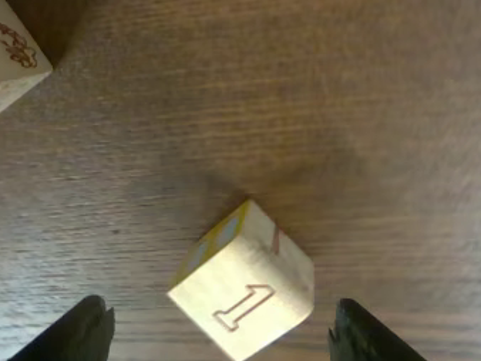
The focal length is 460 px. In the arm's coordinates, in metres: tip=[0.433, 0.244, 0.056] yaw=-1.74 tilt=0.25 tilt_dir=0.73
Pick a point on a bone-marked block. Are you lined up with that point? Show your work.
Bone-marked block: at (242, 286)
Where the gripper would land: (242, 247)
Offset right in the picture ~ 0.001 m
Offset up in the picture ~ -0.012 m
Picture right, in the arm's axes = (cos(yaw), sin(yaw)) = (cos(-1.74), sin(-1.74)) = (-0.168, -0.986)
Picture up, in the arm's axes = (-sin(yaw), cos(yaw)) = (0.986, -0.168)
Move = offset right * picture right + offset up * picture up = 0.001 * (-0.168, -0.986) + (-0.012) * (0.986, -0.168) = (-0.012, 0.001) m
Goal = tip + move = (0.433, 0.244) + (-0.012, 0.001) = (0.421, 0.245) m
Length of the move = sqrt((-0.012)**2 + 0.001**2) = 0.012 m
Lined up (within 0.02 m)? 0.012 < 0.02, so yes
